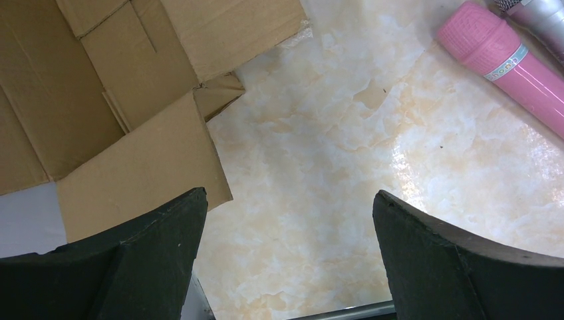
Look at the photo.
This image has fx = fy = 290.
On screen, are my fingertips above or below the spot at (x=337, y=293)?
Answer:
above
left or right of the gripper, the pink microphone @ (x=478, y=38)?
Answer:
right
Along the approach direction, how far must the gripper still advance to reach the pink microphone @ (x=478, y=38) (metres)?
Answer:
0.160 m
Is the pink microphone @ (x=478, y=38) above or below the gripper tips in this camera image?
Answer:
above
